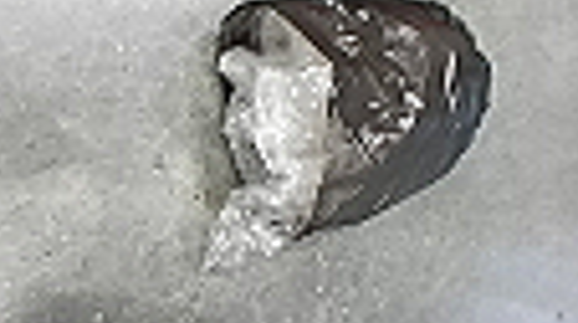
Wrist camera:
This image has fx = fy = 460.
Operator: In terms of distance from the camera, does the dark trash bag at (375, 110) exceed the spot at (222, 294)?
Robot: no
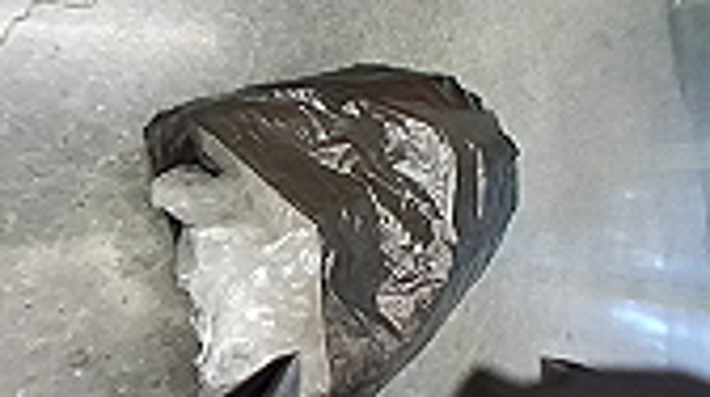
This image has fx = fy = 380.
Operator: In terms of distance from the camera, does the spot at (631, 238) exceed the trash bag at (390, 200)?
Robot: yes
